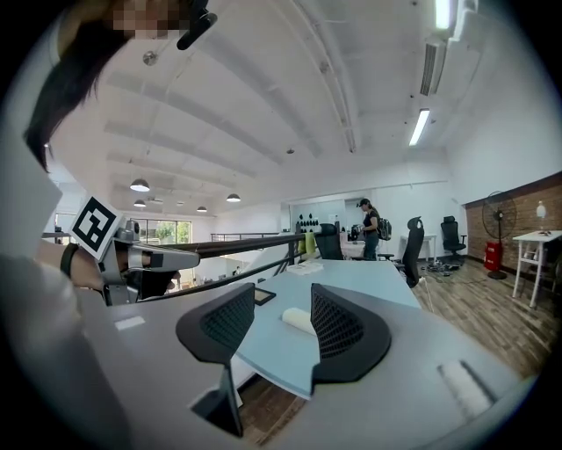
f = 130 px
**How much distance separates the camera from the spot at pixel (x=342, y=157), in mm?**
The spot at pixel (x=342, y=157) is at a depth of 3627 mm.

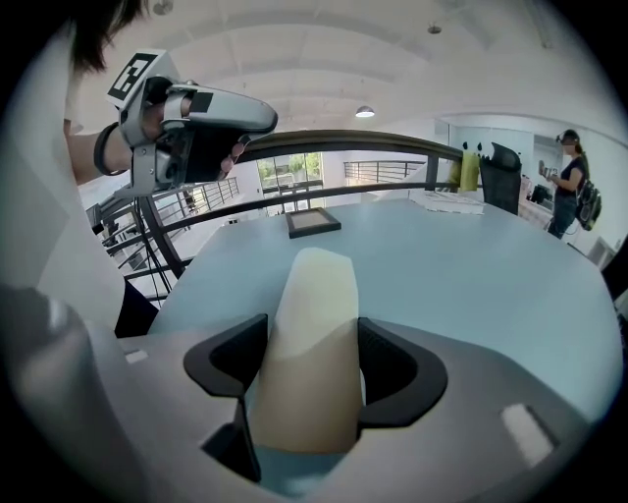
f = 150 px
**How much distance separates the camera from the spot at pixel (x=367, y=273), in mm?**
The spot at pixel (x=367, y=273) is at a depth of 185 mm.

